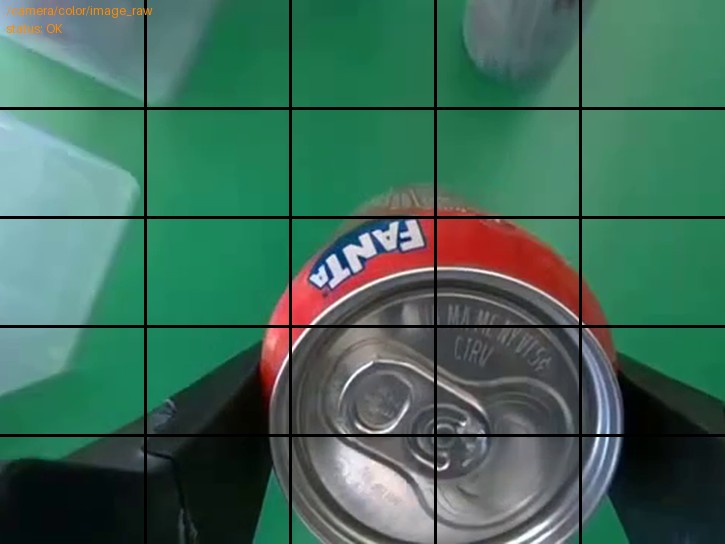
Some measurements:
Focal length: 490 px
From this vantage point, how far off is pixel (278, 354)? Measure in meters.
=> around 0.079 m
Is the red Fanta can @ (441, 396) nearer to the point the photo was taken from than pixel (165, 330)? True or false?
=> true
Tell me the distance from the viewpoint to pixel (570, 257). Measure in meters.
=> around 0.299 m
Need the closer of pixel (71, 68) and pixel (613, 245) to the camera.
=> pixel (613, 245)
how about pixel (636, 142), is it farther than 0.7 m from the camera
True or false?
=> false
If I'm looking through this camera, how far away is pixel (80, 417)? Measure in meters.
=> around 0.336 m
